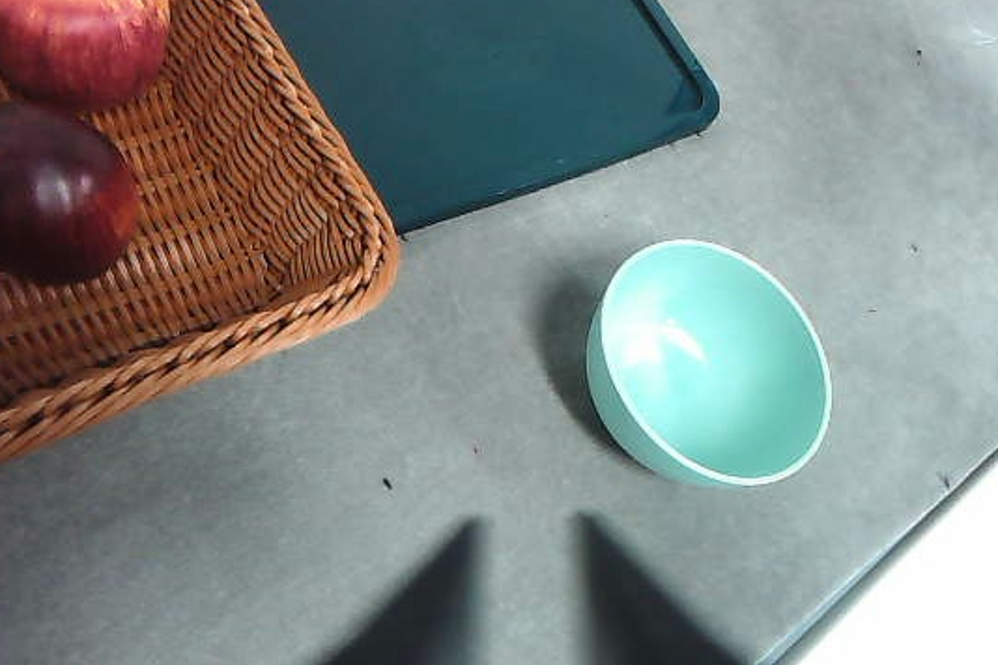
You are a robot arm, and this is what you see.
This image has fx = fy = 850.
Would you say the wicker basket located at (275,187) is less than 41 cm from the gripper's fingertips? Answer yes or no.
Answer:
Yes
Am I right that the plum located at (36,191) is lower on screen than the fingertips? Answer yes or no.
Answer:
No
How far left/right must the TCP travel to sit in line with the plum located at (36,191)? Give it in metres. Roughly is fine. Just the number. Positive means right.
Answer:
-0.16
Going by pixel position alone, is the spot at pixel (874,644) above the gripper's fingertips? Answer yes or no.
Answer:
No
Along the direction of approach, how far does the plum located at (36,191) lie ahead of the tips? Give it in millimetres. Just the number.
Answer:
174
